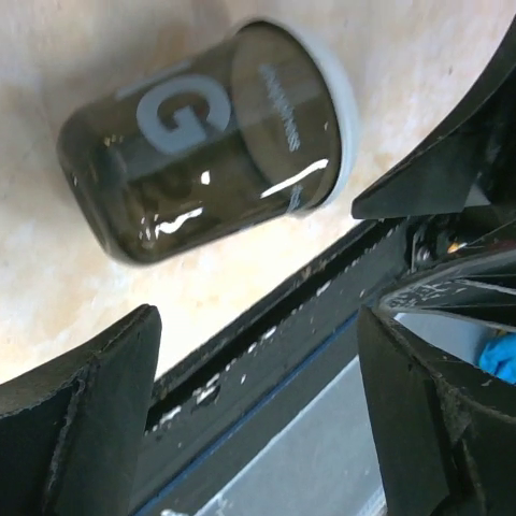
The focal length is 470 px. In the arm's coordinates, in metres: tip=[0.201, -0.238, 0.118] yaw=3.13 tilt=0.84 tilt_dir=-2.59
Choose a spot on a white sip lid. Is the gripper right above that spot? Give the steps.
White sip lid: at (348, 153)
Where the gripper would land: (168, 265)
Gap right in the image ≈ 0.068 m
Gap up in the image ≈ 0.039 m
Image right, in the arm's axes = (cos(yaw), sin(yaw)) = (cos(3.13), sin(3.13)) = (-1.000, 0.012)
Image up, in the arm's axes = (-sin(yaw), cos(yaw)) = (-0.012, -1.000)
Move = gap right × image right + gap up × image up = 0.068 × (-1.000, 0.012) + 0.039 × (-0.012, -1.000) = (-0.068, -0.038) m
Goal = tip + move = (0.201, -0.238) + (-0.068, -0.038) = (0.133, -0.276) m
Length of the move = √((-0.068)² + (-0.038)²) = 0.078 m
Lined up (within 0.02 m)? 0.078 ≥ 0.02, so no
